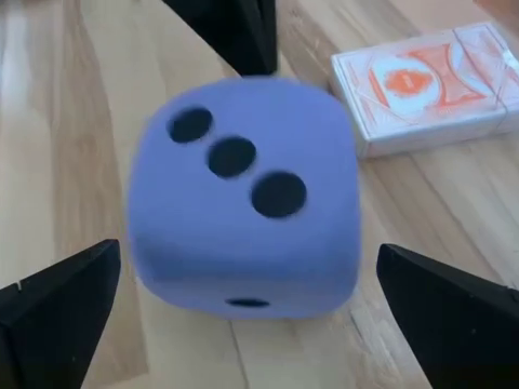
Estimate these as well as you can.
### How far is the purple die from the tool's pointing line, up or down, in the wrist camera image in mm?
up by 17

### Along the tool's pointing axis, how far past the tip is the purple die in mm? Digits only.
7

